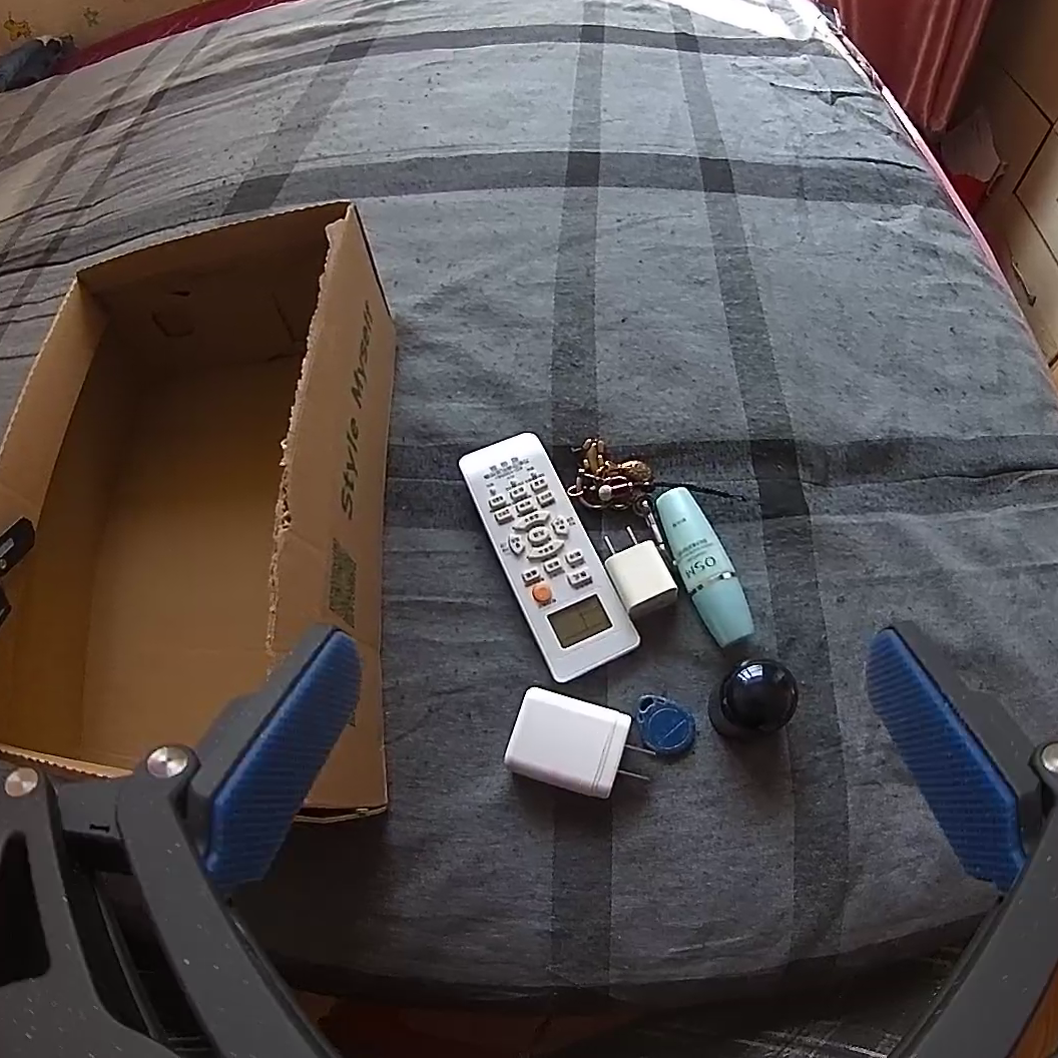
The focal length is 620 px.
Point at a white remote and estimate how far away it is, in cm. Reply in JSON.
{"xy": [577, 621], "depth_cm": 29.5}
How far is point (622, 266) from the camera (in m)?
0.431
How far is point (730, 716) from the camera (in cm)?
25.8
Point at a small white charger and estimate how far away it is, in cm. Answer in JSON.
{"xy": [566, 743], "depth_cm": 25.2}
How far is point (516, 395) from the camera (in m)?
0.367
